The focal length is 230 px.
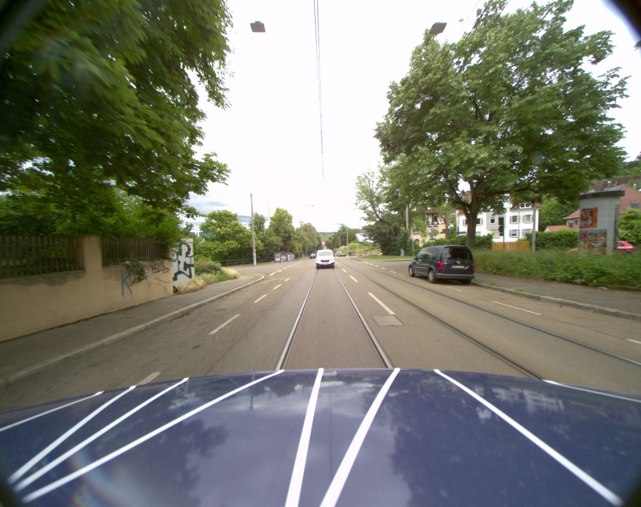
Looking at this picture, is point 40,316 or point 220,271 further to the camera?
point 220,271

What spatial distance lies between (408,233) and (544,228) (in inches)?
2084

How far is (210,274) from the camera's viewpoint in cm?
1381

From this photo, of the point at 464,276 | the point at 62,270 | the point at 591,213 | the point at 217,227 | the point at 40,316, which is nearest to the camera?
the point at 40,316

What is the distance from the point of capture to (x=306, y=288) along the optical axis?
10711 millimetres

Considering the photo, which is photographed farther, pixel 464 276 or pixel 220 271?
pixel 220 271

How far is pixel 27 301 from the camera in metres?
4.43

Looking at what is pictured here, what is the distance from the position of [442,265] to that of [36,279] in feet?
40.5

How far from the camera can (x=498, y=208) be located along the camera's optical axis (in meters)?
18.7

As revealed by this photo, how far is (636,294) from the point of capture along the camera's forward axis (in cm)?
650

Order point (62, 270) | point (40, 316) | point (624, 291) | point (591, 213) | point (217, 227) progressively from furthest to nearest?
point (217, 227), point (591, 213), point (624, 291), point (62, 270), point (40, 316)

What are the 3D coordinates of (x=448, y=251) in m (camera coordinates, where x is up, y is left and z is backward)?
(0.18, -5.62, -9.96)

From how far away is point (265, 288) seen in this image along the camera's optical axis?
11.8m

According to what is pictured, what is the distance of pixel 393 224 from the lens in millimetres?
36850

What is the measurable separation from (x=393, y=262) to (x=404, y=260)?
228 centimetres

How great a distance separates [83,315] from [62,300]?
0.62 m

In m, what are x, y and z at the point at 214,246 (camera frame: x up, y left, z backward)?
(1.32, 15.83, -33.21)

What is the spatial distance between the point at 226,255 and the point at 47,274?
32943mm

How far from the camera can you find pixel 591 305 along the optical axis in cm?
628

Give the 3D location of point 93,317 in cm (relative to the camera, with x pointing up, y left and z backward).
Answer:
(-157, 580, -572)

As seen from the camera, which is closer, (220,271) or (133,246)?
(133,246)

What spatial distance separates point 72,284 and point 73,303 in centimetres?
44

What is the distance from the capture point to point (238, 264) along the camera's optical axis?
3885 centimetres
